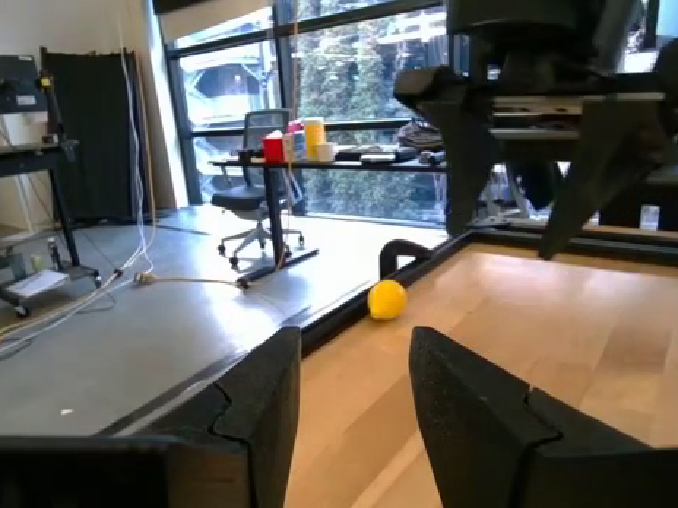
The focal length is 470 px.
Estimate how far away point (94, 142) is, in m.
3.758
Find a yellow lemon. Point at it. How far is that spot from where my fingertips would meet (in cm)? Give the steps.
Where the fingertips would meet: pixel (359, 350), depth ≈ 11.0 cm
Yellow lemon: pixel (387, 292), depth ≈ 52.4 cm
Ahead = object depth - fingertip depth = 52.4 - 11.0 = 41.4 cm
Right of the fingertips ≈ 7.0 cm
Down from the fingertips ≈ 0.8 cm
Straight-line distance = √(ahead² + right² + down²) = √(41.4² + 7.0² + 0.8²) = 42.0 cm
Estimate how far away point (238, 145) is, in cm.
403.6
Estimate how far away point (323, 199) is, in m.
3.770
